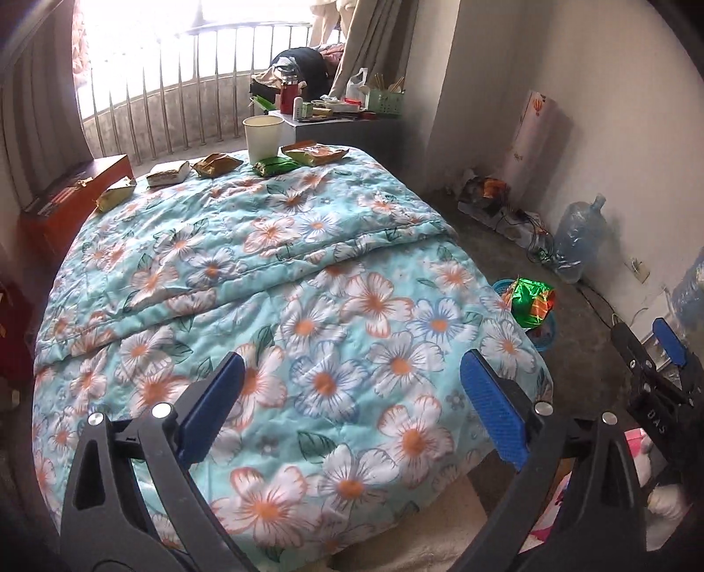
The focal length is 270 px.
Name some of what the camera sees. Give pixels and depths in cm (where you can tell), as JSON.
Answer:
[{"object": "red-brown box", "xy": [75, 193]}, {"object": "white paper cup", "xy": [264, 139], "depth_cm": 40.3}, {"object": "grey bedside cabinet", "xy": [352, 128], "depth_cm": 107.7}, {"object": "floral quilt", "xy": [273, 272], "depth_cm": 27.4}]

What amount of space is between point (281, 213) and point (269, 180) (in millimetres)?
81

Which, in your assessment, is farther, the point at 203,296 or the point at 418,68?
the point at 418,68

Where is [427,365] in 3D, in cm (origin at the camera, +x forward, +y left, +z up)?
(21.9, -6.3, -7.4)

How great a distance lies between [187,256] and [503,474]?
0.878 meters

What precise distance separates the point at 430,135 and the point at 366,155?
91.3 centimetres

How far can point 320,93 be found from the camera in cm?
126.2

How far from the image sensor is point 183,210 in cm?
32.1

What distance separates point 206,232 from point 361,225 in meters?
0.192

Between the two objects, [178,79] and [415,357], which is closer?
[415,357]

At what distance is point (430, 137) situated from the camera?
47.63 inches

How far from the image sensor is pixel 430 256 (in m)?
0.328

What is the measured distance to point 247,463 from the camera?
152mm

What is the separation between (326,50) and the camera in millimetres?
1294

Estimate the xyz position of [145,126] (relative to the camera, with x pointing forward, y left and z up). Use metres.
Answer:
(1.396, 1.653, 1.211)

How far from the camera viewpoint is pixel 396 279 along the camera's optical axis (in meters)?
0.292

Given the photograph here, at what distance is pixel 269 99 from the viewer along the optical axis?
1.367 m

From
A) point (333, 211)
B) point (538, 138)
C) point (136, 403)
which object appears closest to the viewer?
point (136, 403)
